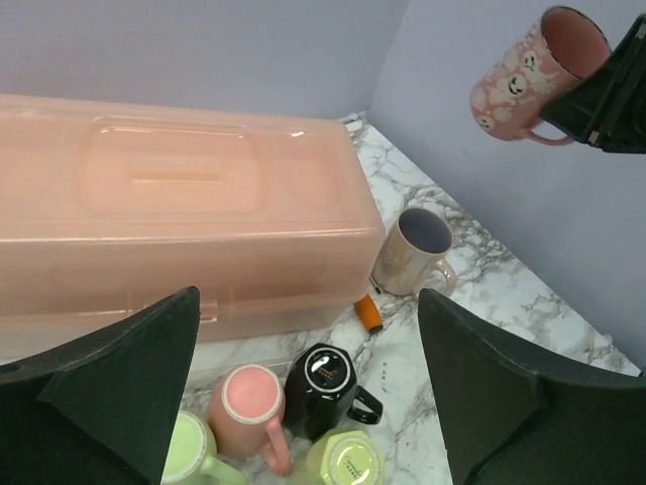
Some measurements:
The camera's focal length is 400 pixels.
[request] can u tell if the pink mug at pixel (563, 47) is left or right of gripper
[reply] right
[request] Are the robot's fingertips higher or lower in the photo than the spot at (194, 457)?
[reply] higher
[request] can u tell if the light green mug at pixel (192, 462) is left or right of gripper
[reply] left
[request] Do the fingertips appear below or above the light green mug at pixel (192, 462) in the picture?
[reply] above
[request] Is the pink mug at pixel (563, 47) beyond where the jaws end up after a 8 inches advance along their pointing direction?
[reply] yes
